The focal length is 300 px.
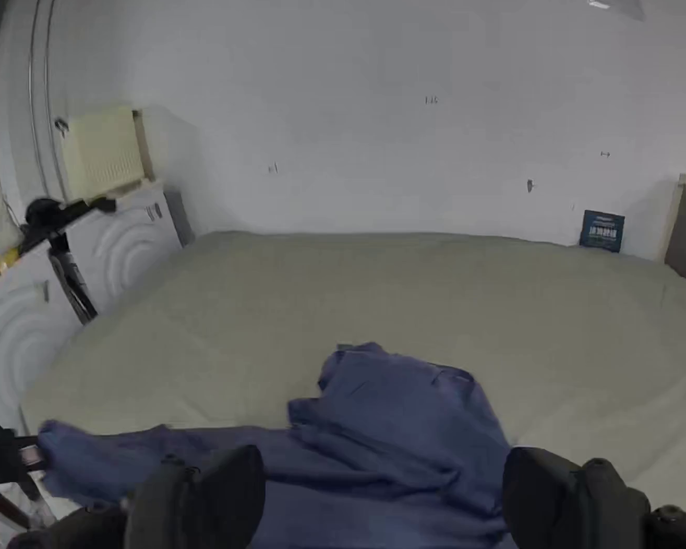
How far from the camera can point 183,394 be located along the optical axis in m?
0.477

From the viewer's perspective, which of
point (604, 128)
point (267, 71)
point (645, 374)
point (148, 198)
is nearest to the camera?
point (645, 374)

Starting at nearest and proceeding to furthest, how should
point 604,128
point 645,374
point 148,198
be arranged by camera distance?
point 645,374 → point 604,128 → point 148,198

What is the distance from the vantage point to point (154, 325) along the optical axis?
71.0 centimetres

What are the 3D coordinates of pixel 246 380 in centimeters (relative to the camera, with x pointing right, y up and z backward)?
(-17.6, -18.1, -49.0)

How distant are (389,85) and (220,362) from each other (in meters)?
0.955

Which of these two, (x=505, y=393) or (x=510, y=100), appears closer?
(x=505, y=393)

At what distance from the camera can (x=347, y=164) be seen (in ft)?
3.493

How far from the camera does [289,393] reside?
17.78 inches

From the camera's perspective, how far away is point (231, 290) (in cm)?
80.3

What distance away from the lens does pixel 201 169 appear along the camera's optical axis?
4.312 ft

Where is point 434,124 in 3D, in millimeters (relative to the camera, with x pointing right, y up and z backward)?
(285, 511, -888)

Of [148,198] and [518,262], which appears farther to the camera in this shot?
[148,198]

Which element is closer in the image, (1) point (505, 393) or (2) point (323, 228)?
(1) point (505, 393)

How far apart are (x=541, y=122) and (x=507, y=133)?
0.125m

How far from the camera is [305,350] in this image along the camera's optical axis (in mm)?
536

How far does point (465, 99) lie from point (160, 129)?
143.6cm

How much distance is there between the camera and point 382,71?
2.825ft

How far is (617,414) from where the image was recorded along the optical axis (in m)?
0.278

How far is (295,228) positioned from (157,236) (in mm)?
690

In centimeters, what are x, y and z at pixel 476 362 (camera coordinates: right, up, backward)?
(22.0, -14.5, -44.3)

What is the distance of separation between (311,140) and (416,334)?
0.865 meters

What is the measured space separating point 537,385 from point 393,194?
0.834 m
